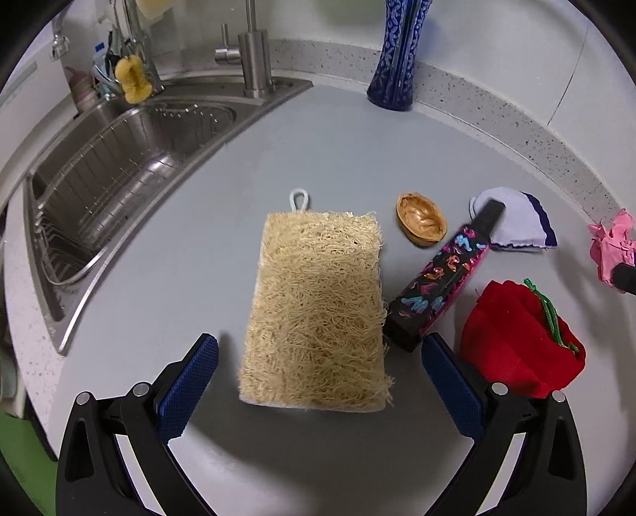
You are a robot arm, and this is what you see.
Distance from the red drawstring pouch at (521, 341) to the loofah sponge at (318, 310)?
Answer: Best guess: 9.4cm.
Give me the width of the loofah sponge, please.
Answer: I'd estimate 6.2cm.
